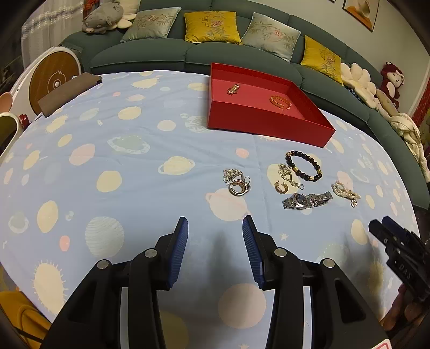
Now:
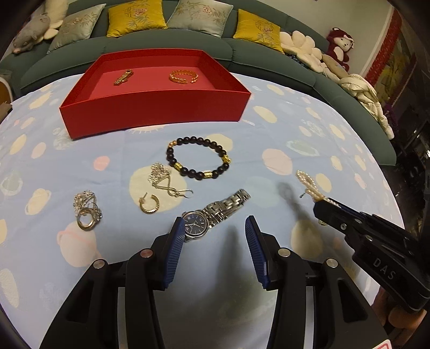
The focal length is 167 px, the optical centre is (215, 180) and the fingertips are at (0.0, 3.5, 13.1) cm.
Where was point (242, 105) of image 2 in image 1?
[327, 137]
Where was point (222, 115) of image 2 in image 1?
[313, 140]
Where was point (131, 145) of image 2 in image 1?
[261, 146]
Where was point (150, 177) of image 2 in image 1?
[279, 171]
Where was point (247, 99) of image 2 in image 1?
[332, 133]
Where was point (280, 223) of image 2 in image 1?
[346, 217]
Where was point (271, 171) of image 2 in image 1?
[342, 185]
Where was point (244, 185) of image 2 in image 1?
[329, 190]
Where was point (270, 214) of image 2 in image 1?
[341, 211]
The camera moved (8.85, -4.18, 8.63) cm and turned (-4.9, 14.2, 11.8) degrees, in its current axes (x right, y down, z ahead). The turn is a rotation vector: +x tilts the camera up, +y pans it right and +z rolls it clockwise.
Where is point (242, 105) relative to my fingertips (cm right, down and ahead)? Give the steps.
In image 1: (327, 137)
Lens distortion: too large to triangulate
Depth: about 20.8 cm
Right of the camera: about 3.6 cm
Down from the camera: about -10.1 cm
From the fingertips = (right, down, depth) - fingertips = (3.6, -10.1, 20.8) - (0.0, 3.5, 13.1) = (3.6, -13.6, 7.7) cm
Between the fingers? no
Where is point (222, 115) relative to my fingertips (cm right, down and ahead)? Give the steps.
In image 1: (313, 140)
Lens distortion: too large to triangulate
Depth: about 21.2 cm
Right of the camera: about 0.8 cm
Down from the camera: about -8.8 cm
From the fingertips = (right, down, depth) - fingertips = (0.8, -8.8, 21.2) - (0.0, 3.5, 13.1) = (0.8, -12.3, 8.1) cm
Between the fingers? no
